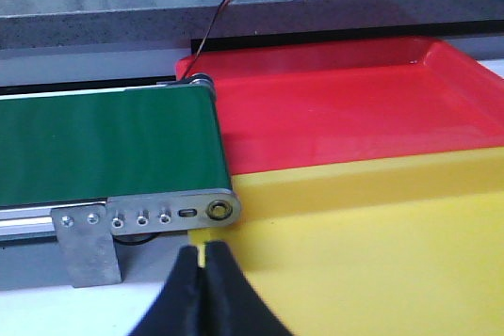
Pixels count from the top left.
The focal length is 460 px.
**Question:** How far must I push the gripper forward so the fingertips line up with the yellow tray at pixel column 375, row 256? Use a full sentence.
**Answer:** The forward offset of the yellow tray at pixel column 375, row 256 from the gripper's fingertips along the approach axis is 17.8 centimeters.

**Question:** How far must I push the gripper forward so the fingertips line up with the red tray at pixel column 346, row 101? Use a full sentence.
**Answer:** The forward offset of the red tray at pixel column 346, row 101 from the gripper's fingertips along the approach axis is 40.7 centimeters.

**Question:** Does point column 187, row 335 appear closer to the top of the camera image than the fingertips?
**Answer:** No.

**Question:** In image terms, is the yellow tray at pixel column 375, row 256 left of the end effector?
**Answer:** no

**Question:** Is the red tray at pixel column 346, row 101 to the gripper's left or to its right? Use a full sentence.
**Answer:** With the gripper as reference, the red tray at pixel column 346, row 101 sits to the right.

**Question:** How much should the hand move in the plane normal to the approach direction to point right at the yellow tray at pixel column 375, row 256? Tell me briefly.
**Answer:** Shift 11.6 centimeters to the right and 10.8 centimeters down.

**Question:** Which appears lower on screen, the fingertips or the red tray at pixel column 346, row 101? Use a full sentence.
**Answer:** In the image, the fingertips appear lower than the red tray at pixel column 346, row 101.

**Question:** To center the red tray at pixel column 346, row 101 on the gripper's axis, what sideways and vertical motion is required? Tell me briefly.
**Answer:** Shift 15.6 centimeters to the right and 5.5 centimeters down.

